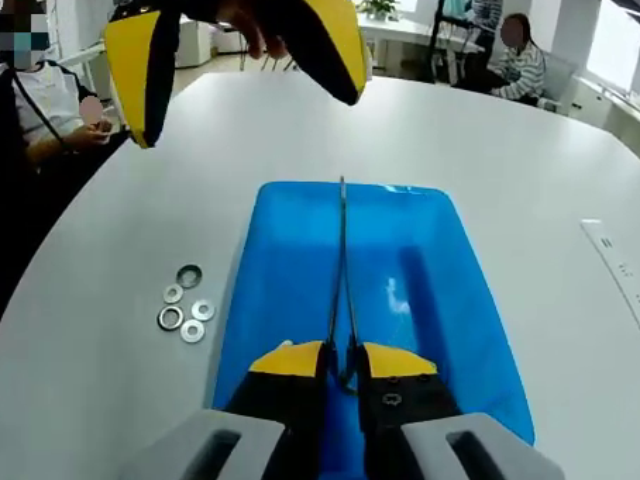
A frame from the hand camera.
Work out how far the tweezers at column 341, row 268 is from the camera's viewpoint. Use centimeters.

19.7

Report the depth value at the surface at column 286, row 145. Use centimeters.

32.1

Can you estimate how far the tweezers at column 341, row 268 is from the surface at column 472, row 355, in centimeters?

10.1

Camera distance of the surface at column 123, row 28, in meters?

0.061

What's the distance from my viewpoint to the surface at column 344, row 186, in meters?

0.184

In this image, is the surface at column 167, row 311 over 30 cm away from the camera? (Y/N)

N

